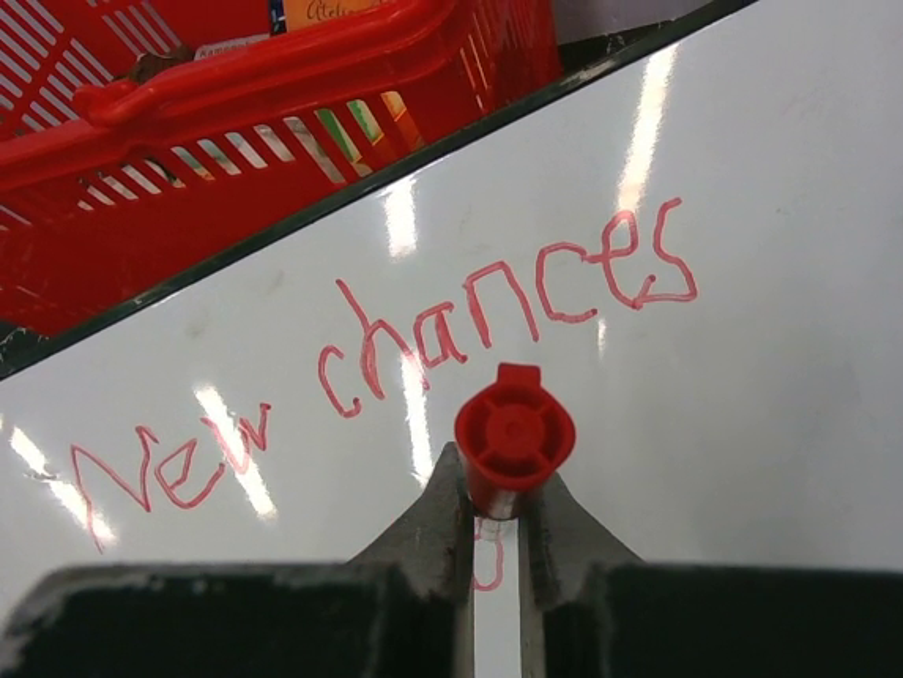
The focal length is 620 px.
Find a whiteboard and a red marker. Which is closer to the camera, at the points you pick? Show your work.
Whiteboard: pixel (790, 401), depth ≈ 20.6 cm
Red marker: pixel (512, 429), depth ≈ 7.4 cm
Compare the depths: 7.4 < 20.6
Answer: red marker
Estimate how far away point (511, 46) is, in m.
0.320
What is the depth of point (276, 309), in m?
0.215
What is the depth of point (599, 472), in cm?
21.6
